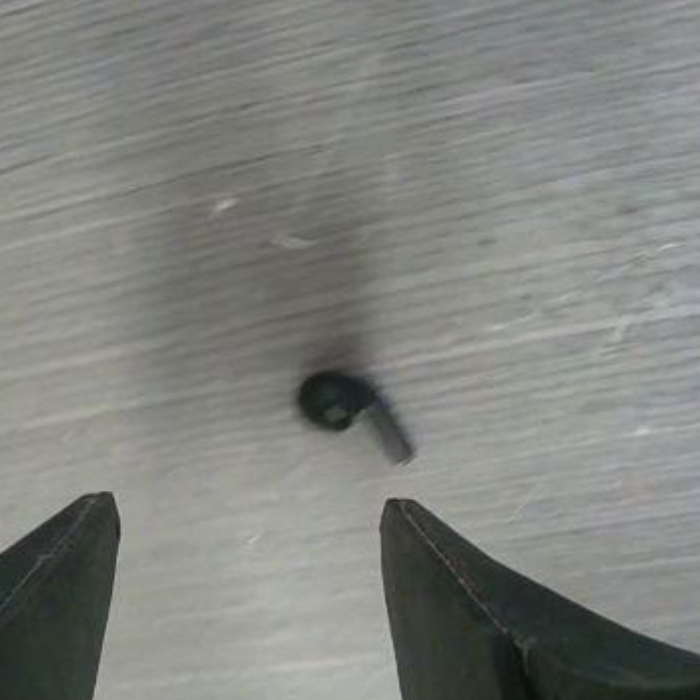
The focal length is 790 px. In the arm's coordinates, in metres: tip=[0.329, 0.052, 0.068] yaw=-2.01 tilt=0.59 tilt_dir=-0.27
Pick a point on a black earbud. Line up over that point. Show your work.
Black earbud: pixel (333, 400)
Where the gripper would land: (273, 430)
Offset right in the picture ≈ 0.015 m
Offset up in the picture ≈ 0.010 m
Picture right, in the arm's axes = (cos(yaw), sin(yaw)) = (cos(-2.01), sin(-2.01)) = (-0.425, -0.905)
Picture up, in the arm's axes = (-sin(yaw), cos(yaw)) = (0.905, -0.425)
Move = offset right · picture right + offset up · picture up = 0.015 · (-0.425, -0.905) + 0.010 · (0.905, -0.425) = (0.003, -0.018) m
New position = tip + move = (0.329, 0.052) + (0.003, -0.018) = (0.332, 0.034) m
Distance to move = √(0.003² + (-0.018)²) = 0.018 m
Lined up to begin with (within 0.02 m)? 0.018 < 0.02, so yes
